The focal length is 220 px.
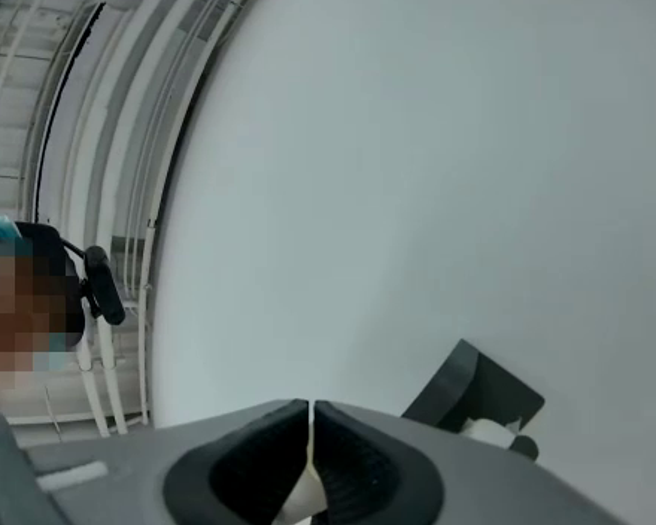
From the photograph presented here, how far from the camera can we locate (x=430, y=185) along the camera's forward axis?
24.2 centimetres

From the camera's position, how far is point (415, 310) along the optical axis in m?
0.235

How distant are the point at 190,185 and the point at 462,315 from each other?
1.119 m

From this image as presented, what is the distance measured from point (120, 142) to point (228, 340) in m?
1.266

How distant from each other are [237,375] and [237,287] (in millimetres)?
210

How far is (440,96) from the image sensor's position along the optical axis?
239 mm

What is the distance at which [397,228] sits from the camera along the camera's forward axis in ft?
0.862

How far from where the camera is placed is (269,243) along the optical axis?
43.0 centimetres

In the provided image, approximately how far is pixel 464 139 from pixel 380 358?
26.8 centimetres

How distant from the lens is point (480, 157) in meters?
0.207

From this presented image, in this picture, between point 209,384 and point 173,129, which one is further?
point 173,129

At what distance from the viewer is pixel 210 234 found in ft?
2.132

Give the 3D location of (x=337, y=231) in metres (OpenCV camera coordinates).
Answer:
(0.014, -0.044, 0.322)

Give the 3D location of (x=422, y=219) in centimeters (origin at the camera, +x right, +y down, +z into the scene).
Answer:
(10.5, -4.8, 24.3)

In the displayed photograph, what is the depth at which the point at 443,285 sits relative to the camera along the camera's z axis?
219mm

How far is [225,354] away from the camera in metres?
0.508

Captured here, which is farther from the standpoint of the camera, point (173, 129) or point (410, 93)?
point (173, 129)

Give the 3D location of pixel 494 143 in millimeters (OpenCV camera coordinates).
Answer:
(173, -127, 198)

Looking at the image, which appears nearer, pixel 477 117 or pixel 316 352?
pixel 477 117

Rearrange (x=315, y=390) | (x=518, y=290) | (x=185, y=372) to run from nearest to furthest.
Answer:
(x=518, y=290) → (x=315, y=390) → (x=185, y=372)

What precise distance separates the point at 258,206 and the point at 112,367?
189.1cm

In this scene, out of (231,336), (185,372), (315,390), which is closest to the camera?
(315,390)

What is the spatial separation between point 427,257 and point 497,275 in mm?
73
